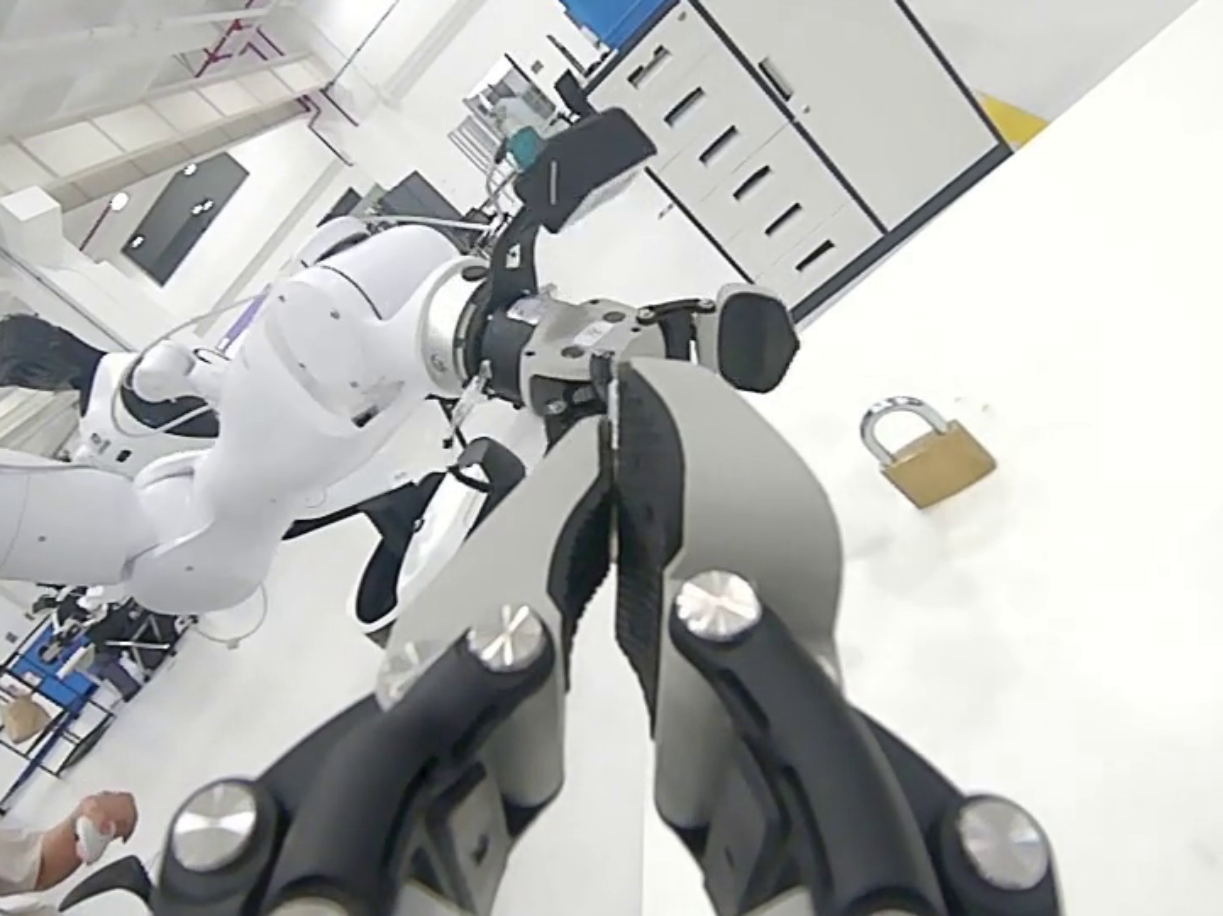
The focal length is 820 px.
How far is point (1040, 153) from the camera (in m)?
0.535
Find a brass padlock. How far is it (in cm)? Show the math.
Position in the image: (947, 458)
Edge pixels: (888, 476), (951, 422)
Apparent size = √((951 − 888)² + (476 − 422)²) = 83 px
Physical size ≈ 3.9 cm
Depth = focal length × physical size ÷ apparent size = 820 × 3.9 ÷ 83 = 38.5 cm
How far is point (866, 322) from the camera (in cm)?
57.0
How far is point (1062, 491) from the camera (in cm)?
34.0
